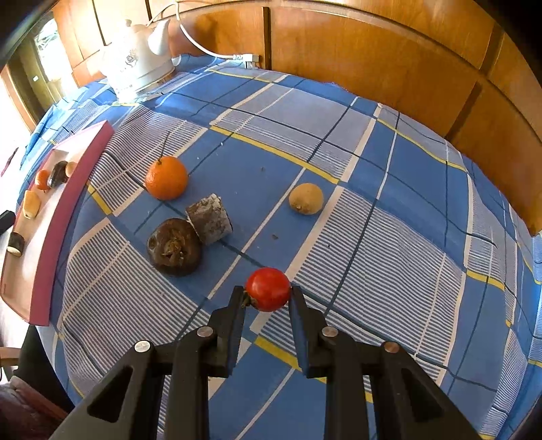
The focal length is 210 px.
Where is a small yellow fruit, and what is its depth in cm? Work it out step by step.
Pixel: (305, 199)
Edges: (288, 199), (323, 199)
Apparent size = 323 - 288 = 35 px
Actual size ≈ 2.8 cm
Depth = focal length · actual size / apparent size = 210 · 2.8 / 35 = 16.8 cm
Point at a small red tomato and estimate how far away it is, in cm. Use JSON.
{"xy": [268, 286], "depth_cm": 10.8}
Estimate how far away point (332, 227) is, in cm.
16.8
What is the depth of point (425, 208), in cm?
17.7
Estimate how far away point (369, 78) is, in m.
0.25
